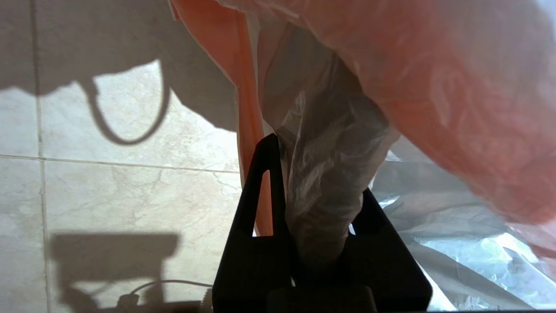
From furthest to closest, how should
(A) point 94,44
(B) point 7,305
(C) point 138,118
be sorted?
(B) point 7,305, (C) point 138,118, (A) point 94,44

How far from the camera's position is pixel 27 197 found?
316mm

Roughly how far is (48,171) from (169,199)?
129 mm

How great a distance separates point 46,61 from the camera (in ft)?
0.850

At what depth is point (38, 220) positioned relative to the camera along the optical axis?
1.095ft

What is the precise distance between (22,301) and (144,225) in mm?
188

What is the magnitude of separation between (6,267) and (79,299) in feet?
0.340

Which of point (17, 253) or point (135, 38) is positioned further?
point (17, 253)

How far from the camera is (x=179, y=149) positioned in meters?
0.348

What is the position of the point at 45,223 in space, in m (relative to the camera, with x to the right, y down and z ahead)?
(-0.265, 0.076, 0.339)

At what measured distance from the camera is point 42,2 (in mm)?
238

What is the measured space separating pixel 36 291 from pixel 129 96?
0.982 ft

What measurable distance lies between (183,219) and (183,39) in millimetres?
229

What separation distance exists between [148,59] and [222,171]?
0.516ft

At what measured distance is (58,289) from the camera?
1.288ft

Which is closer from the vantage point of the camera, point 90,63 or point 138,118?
point 90,63

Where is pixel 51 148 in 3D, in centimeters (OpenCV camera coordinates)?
(-22.7, -0.8, 29.8)

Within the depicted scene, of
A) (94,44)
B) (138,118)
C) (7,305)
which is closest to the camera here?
(94,44)

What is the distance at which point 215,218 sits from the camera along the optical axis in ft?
1.378

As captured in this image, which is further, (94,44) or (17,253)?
(17,253)

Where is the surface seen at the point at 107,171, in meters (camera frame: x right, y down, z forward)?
(-0.189, 0.017, 0.331)

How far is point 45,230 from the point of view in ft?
1.125

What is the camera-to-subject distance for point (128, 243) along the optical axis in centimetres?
39.4
